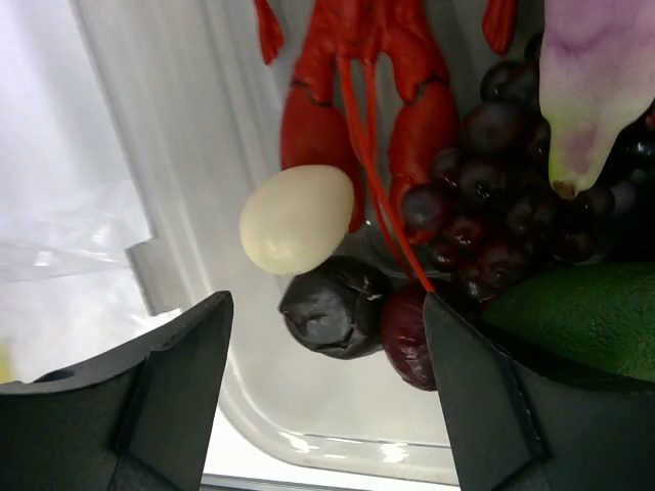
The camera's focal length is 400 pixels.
[request] What is the position of the green avocado relative to the gripper's fingertip point, as x, y, z in millimeters with camera axes x right, y down, z forward?
[reply] (76, -1, -35)
[request] Please report the offset of the white egg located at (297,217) from the fingertips as a signed x, y, z triple in millimeters along the camera axes x right, y down, z forward.
[reply] (-14, -34, 31)
[request] Find x, y, z, in millimeters, such that the red lobster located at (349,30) is at the fingertip point plus (x, y, z) along the camera axes x right, y down, z forward.
[reply] (9, -110, 15)
